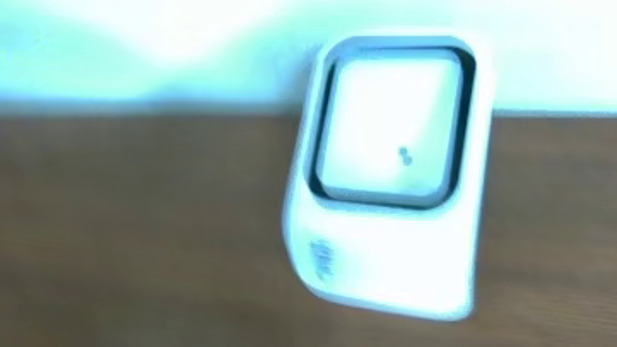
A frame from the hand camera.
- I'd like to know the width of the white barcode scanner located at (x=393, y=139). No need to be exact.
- 4 inches.
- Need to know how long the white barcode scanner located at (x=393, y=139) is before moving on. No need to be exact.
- 6 inches.
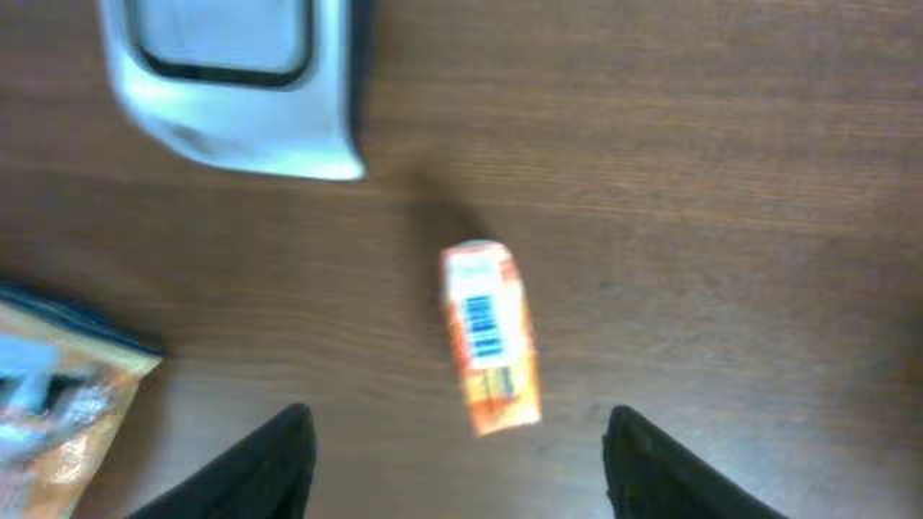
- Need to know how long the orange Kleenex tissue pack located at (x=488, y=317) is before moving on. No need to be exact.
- 3 inches.
